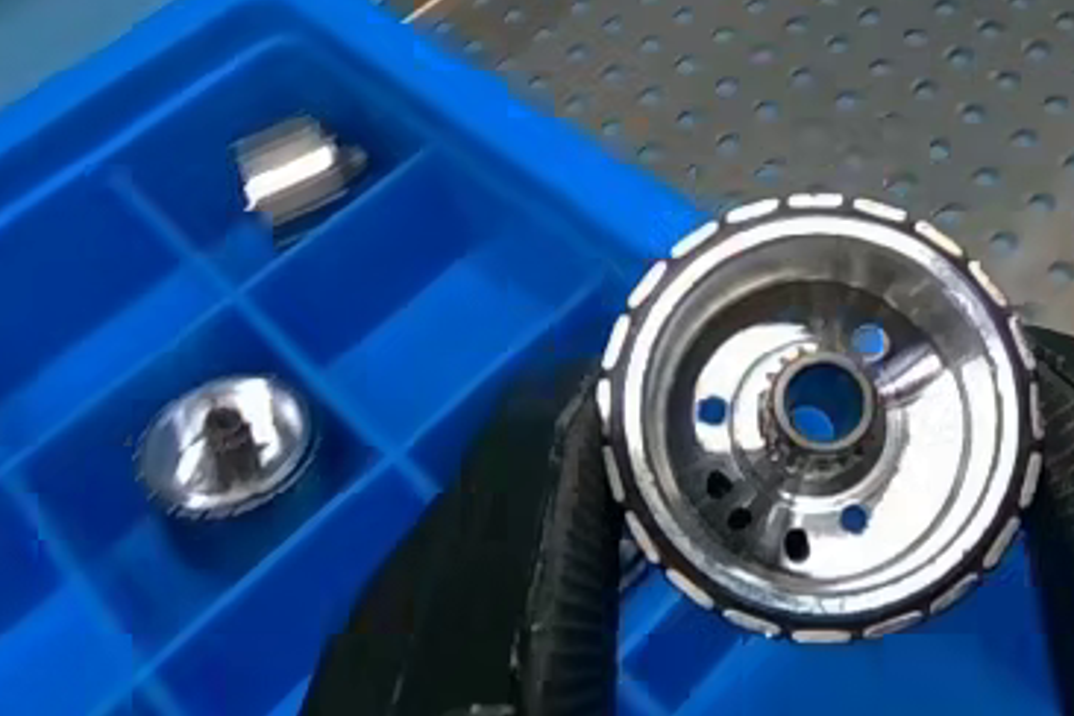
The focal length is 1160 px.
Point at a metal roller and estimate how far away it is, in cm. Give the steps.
Position in the image: (817, 394)
Edge pixels: (789, 200), (852, 639)
Size in the image = √((852 - 789)² + (639 - 200)²) = 443 px
Actual size ≈ 3.6 cm
Depth = focal length × actual size / size in the image = 1160 × 3.6 / 443 = 9.4 cm
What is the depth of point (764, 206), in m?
0.102
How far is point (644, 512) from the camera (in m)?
0.093
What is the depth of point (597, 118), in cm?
33.4
